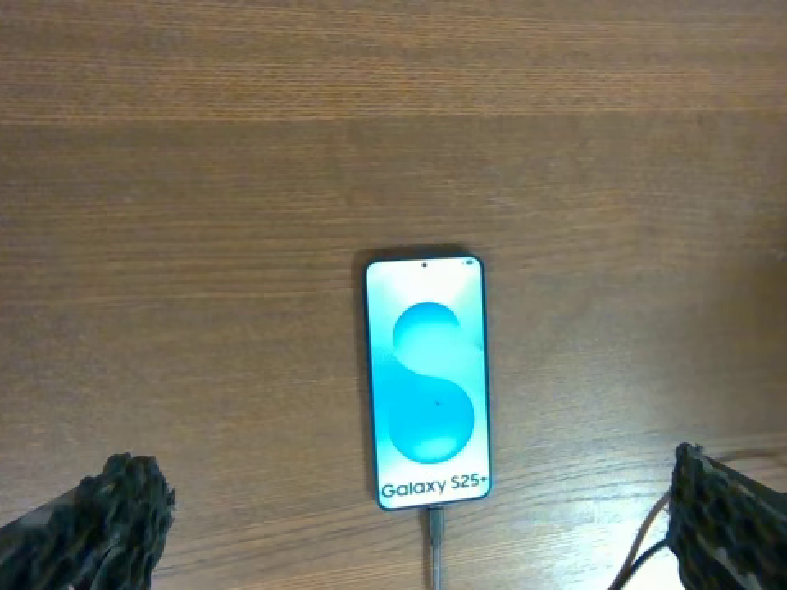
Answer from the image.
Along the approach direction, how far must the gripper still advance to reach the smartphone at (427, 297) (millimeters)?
222 millimeters
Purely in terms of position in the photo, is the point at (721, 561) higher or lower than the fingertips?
lower
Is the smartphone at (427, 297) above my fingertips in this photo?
yes
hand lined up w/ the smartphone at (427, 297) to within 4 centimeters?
no
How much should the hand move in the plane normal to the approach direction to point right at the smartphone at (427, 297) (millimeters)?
3 millimeters right and 72 millimeters down
